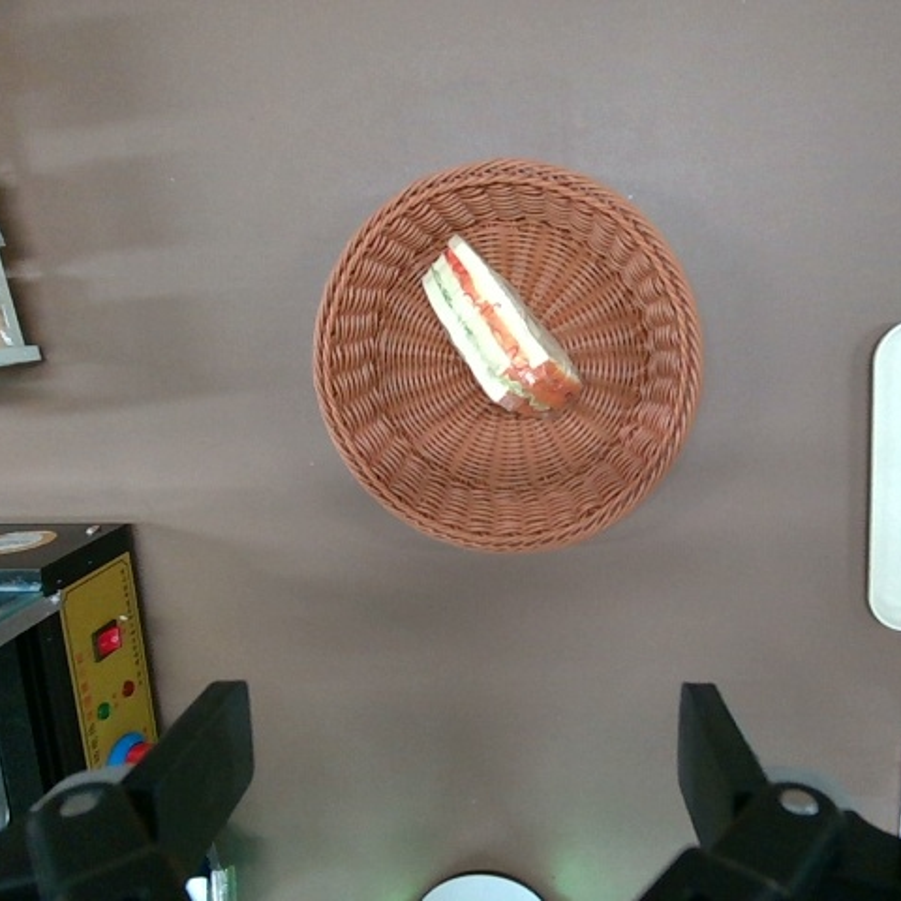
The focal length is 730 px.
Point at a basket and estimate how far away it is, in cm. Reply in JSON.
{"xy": [485, 477], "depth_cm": 61.0}
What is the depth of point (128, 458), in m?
0.637
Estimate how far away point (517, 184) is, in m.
0.520
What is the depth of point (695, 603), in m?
0.638
